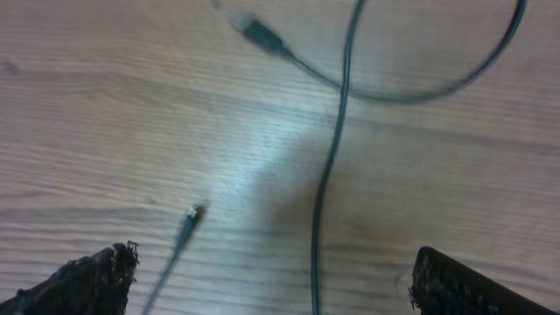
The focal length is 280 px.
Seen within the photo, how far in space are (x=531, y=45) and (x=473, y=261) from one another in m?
0.150

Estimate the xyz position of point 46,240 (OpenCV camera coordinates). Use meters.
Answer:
(-0.187, 0.069, 0.228)

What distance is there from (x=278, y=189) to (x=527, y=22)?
0.660 feet

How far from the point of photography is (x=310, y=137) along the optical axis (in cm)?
20.4

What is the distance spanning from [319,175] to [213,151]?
8.0cm

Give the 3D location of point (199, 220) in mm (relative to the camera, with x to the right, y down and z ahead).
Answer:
(-59, 49, 213)

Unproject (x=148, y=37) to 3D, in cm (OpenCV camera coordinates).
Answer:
(-9.9, -9.1, 21.6)

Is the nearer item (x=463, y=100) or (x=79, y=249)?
(x=463, y=100)

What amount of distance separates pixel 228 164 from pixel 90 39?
14.8 centimetres

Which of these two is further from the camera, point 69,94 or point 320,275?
point 69,94

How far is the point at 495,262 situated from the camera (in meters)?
0.191

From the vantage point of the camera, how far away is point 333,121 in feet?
0.662

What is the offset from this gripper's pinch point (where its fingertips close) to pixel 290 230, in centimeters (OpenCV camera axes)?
(1.0, 1.9, 11.1)

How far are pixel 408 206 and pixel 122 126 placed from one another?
220 millimetres

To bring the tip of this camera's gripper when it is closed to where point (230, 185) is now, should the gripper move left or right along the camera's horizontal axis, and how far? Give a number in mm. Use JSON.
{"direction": "left", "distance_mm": 34}

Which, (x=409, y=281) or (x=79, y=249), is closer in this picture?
(x=409, y=281)

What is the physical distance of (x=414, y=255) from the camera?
0.197 metres

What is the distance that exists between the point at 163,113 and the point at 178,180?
0.053 metres

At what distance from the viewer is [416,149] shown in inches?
7.71

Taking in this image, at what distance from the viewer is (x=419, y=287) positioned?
3.60 inches

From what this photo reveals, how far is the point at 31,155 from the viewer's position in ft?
0.750

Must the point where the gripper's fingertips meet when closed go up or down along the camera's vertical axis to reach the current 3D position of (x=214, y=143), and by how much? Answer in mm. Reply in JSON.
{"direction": "up", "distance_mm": 44}

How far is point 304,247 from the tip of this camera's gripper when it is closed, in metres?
0.116

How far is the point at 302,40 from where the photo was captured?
0.204 metres

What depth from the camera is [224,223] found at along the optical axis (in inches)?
8.31
